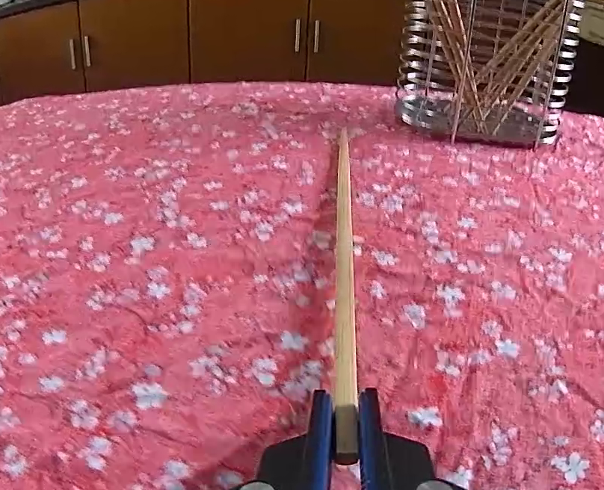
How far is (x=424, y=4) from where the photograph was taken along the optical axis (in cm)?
30.2

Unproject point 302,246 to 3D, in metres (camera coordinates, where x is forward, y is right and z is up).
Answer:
(0.209, 0.000, 0.000)

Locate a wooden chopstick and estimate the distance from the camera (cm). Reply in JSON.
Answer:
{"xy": [345, 281], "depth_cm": 16.6}

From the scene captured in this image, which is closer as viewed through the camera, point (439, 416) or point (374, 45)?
point (439, 416)

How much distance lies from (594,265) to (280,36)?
1.325 meters

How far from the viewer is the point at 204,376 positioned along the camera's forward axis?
14.5cm

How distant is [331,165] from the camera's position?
0.935ft

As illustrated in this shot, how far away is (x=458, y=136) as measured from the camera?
13.03 inches

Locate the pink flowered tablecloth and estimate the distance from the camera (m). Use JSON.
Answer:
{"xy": [87, 289], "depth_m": 0.182}

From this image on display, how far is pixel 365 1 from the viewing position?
1266 millimetres

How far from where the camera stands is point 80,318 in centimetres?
16.7

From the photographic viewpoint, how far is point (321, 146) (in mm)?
310

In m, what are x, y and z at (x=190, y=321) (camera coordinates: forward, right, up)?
(0.167, -0.042, -0.028)

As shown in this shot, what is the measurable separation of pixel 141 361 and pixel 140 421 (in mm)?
25

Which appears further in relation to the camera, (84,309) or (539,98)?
(539,98)

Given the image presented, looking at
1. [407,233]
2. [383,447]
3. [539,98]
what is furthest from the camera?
[539,98]

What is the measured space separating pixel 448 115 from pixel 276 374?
0.846 ft

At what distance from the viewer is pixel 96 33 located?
1.288 meters

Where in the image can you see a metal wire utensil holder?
(487,57)

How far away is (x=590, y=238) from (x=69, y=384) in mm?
263
